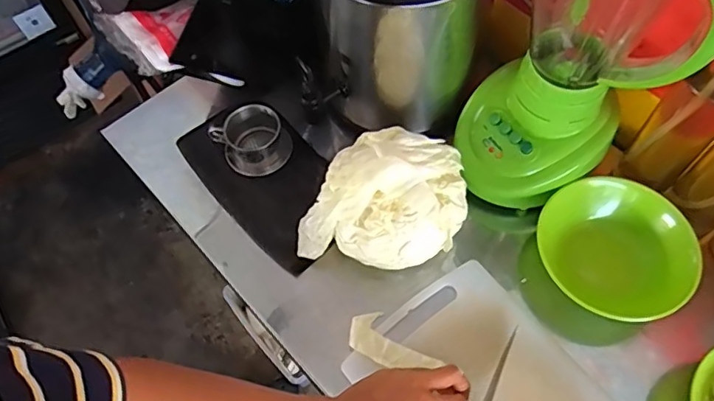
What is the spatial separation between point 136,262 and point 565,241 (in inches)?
50.17

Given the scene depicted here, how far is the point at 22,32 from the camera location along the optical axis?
1464 mm

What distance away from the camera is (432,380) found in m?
0.522

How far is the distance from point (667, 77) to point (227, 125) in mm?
514

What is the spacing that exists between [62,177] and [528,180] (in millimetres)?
1590

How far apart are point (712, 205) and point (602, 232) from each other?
0.122m

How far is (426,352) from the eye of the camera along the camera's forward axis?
0.611 meters

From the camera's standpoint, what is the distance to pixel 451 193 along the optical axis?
2.009ft

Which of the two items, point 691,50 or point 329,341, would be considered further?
point 329,341

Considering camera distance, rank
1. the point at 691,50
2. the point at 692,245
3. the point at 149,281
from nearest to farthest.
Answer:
the point at 691,50, the point at 692,245, the point at 149,281

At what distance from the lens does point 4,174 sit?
5.425 feet

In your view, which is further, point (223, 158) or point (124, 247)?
point (124, 247)

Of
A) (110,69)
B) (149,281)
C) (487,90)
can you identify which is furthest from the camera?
(149,281)

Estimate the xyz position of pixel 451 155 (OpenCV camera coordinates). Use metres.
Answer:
(0.111, -0.053, 0.630)

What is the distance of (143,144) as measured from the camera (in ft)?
2.565

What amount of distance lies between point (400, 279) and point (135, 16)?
46.5cm

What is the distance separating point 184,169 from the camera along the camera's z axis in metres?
0.750

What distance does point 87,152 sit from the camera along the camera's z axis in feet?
5.637

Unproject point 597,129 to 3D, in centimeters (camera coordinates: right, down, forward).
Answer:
(28.3, -8.4, 62.7)

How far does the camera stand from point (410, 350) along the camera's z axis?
0.606 metres

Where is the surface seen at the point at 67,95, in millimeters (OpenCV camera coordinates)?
(-510, -185, 939)

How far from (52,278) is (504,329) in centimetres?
139.5

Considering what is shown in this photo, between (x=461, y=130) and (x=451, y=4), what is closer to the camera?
(x=451, y=4)
